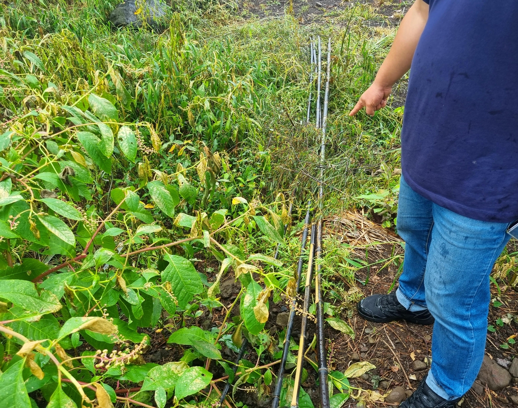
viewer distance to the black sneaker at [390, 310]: 1.715 meters
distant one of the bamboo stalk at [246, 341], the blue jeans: The bamboo stalk
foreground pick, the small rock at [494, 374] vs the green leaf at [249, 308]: The green leaf
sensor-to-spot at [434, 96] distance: 1.144 meters
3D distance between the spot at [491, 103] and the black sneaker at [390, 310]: 0.929 meters
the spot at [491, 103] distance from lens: 1.042 meters
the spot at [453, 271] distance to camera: 1.198 meters
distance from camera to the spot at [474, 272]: 1.179 meters
